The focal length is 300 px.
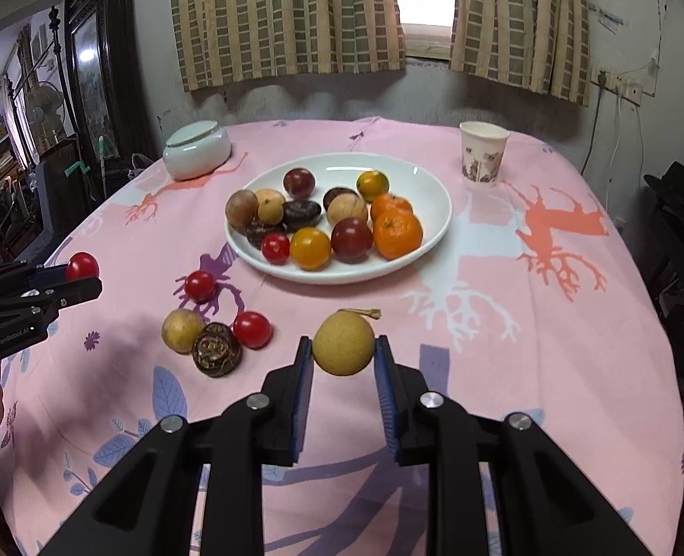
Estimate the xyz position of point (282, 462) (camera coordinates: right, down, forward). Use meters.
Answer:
(-0.016, 0.049, 0.067)

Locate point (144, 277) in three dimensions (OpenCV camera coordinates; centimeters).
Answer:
(-24.1, 0.1, 30.0)

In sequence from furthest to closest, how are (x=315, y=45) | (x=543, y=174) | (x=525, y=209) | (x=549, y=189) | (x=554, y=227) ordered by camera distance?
1. (x=315, y=45)
2. (x=543, y=174)
3. (x=549, y=189)
4. (x=525, y=209)
5. (x=554, y=227)

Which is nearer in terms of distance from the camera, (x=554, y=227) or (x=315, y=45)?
(x=554, y=227)

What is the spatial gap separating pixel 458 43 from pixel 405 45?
8.41 inches

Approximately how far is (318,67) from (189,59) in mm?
651

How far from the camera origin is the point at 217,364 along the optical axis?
0.204 meters

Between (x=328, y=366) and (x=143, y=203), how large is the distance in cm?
51.2

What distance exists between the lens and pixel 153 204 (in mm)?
424

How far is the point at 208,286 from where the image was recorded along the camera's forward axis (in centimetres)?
26.3

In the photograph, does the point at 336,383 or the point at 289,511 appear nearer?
the point at 289,511

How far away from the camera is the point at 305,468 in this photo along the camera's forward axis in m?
0.163

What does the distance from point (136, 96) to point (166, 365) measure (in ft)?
5.000

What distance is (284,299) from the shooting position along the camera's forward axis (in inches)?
10.42

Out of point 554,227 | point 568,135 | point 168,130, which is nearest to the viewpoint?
point 554,227

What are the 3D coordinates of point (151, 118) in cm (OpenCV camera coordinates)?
(-104.7, -85.9, 117.9)

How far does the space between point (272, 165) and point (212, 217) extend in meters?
0.145

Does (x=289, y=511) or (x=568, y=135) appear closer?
(x=289, y=511)

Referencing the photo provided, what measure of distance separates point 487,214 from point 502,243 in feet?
0.186

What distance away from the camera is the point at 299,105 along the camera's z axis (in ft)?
3.297

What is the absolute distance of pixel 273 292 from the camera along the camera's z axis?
27.0cm

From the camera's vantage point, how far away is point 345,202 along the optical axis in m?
0.289

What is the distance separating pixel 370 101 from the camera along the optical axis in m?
0.930
